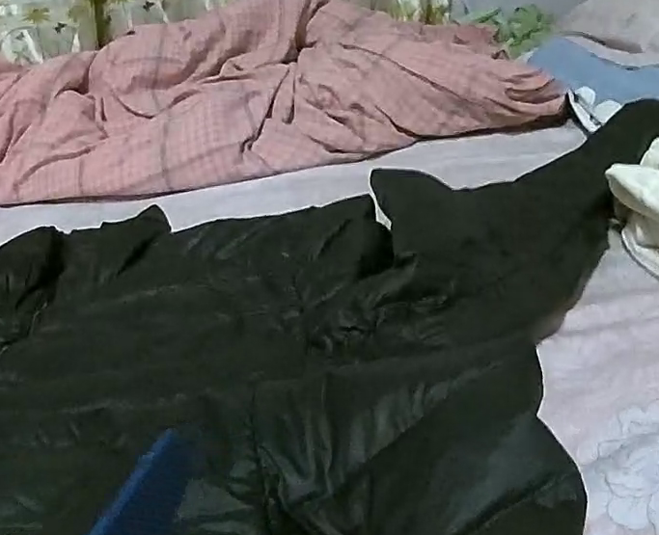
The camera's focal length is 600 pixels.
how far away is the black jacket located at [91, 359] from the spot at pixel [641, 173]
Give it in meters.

roughly 0.377 meters

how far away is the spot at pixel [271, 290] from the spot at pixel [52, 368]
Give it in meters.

roughly 0.149 meters

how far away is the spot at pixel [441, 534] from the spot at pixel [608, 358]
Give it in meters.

roughly 0.194 meters

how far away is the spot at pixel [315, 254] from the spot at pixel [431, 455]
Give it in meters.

roughly 0.238 meters

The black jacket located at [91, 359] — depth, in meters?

roughly 0.324 meters

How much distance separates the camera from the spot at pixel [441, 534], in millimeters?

roughly 133 millimeters

